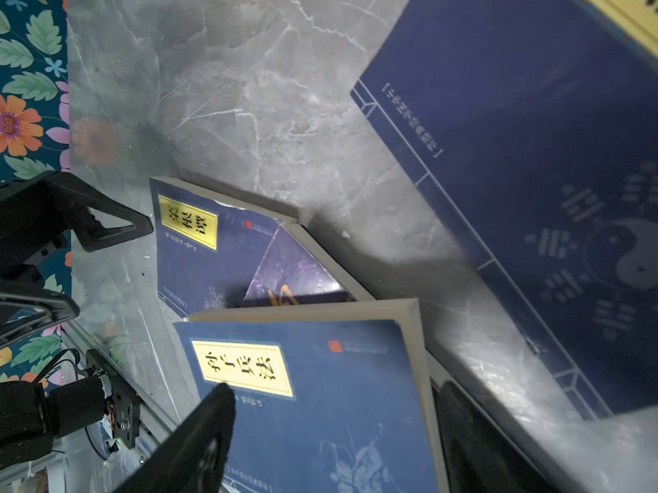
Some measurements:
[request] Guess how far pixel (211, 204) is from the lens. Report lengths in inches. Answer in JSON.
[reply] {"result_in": 9.4}
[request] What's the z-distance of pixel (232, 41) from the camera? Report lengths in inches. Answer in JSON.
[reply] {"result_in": 9.4}
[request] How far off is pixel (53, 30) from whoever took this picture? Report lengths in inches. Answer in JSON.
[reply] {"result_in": 22.1}
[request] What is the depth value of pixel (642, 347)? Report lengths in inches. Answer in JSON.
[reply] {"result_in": 3.9}
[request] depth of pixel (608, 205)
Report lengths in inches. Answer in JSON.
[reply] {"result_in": 4.0}
